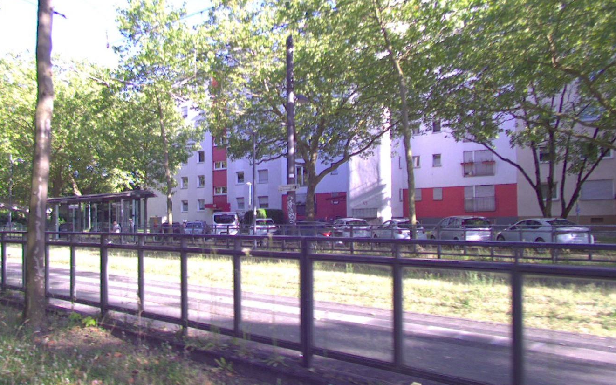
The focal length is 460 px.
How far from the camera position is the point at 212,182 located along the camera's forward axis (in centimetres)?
5193

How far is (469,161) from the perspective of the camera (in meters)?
39.5

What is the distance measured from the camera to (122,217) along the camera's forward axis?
72.8 feet

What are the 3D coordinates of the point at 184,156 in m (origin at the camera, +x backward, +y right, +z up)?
(-36.65, -9.94, 2.85)

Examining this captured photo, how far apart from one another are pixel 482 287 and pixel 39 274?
8.95m

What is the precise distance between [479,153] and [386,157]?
7.42 metres

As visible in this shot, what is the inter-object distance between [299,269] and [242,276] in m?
2.67

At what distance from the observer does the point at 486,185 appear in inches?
1535

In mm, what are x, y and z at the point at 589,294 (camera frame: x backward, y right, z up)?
(-8974, 4965, -1778)

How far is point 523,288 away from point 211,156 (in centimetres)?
4544

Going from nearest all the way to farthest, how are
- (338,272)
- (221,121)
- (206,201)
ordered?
(338,272) → (221,121) → (206,201)

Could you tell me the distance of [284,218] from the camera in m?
47.2

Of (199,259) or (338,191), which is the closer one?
(199,259)

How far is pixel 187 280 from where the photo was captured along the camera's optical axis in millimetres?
10303

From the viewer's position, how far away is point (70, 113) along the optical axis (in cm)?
3002

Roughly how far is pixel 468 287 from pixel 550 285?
193 cm

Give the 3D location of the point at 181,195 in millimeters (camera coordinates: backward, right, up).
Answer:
(-54086, -15137, -378)

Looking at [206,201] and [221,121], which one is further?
[206,201]

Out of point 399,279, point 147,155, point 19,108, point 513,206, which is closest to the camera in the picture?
point 399,279

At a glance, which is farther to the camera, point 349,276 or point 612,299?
point 349,276

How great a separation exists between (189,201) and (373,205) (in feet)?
79.5

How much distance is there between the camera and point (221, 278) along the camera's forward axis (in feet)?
35.3

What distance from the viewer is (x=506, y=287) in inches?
384
